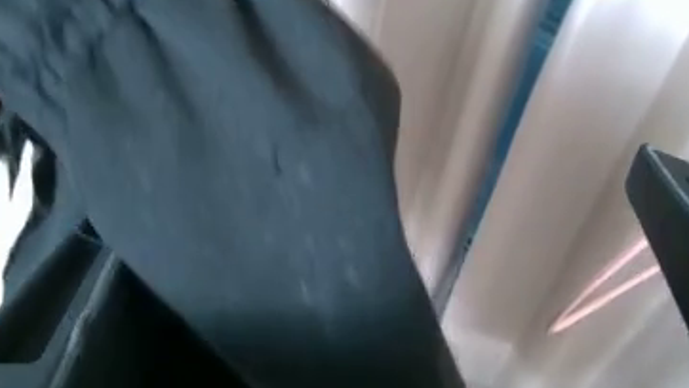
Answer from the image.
[request] Which is nearer in depth, the spot at pixel x=575, y=101 or the spot at pixel x=514, y=191?
[reply] the spot at pixel x=575, y=101
[request] Give me the range from the camera to the spot at pixel x=659, y=322. In m, please.
[reply] about 0.82 m
[request] From the camera's point of view, is the spot at pixel x=581, y=130 more than 0.4 m away?
[reply] yes
[request] What is the range offset of the spot at pixel x=461, y=196 behind the spot at pixel x=566, y=204? In m, please.
[reply] about 0.14 m
[request] Is it more than 1.5 m from the camera to the spot at pixel x=661, y=324?
[reply] no
[request] Judging from the image, how far is the spot at pixel x=575, y=101 from the spot at pixel x=661, y=324? In m, please.
[reply] about 0.34 m
